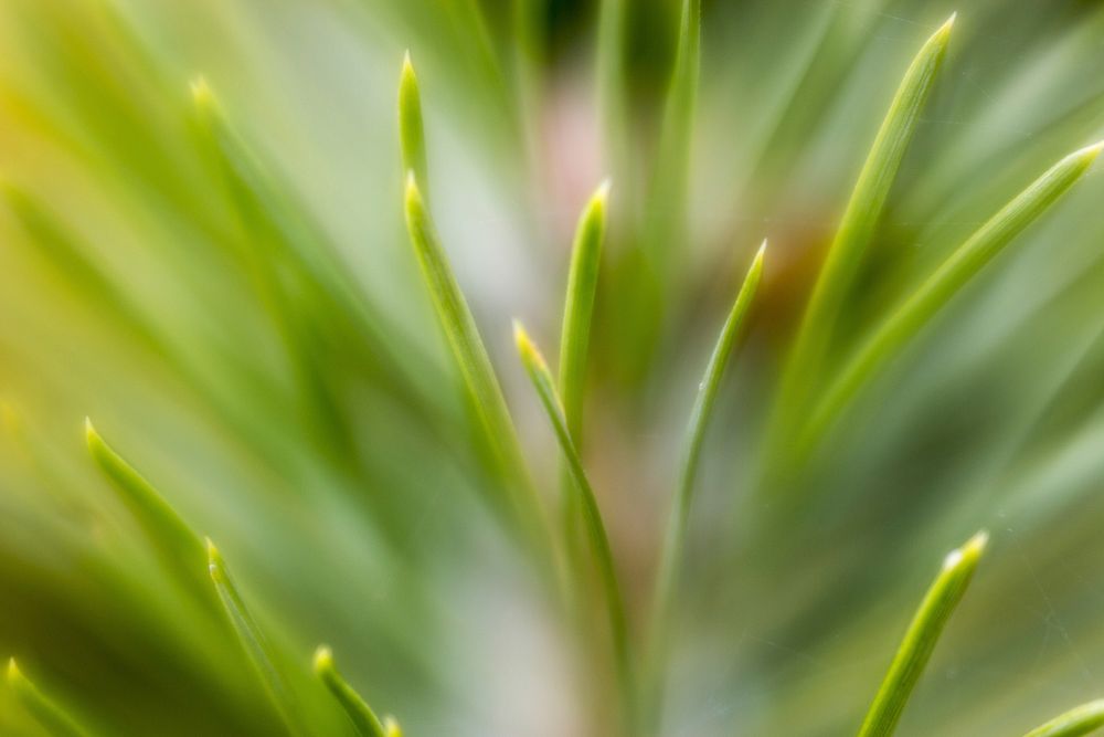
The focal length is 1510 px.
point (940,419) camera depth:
0.101 m
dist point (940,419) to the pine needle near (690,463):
0.025 m
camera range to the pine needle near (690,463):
0.084 m
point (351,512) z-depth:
0.099 m
